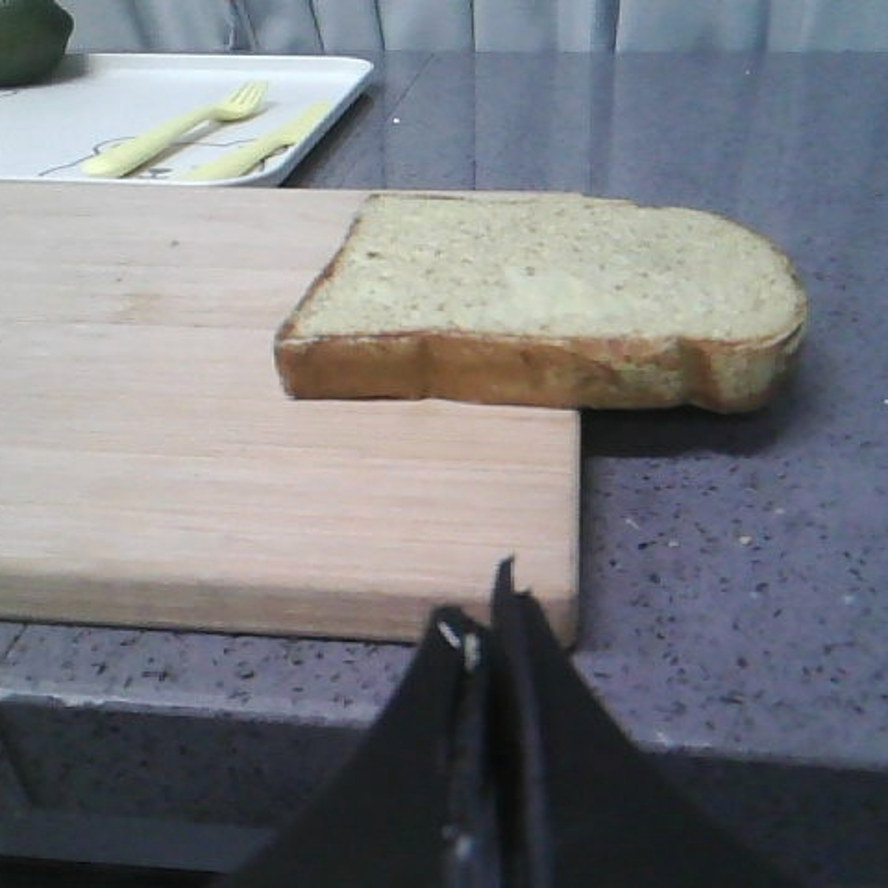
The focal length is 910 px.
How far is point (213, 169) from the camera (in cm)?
44.1
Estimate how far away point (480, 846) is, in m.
0.095
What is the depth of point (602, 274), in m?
0.272
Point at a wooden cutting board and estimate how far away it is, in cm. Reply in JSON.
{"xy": [102, 457], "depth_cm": 22.6}
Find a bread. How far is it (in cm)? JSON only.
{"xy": [542, 300], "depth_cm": 25.6}
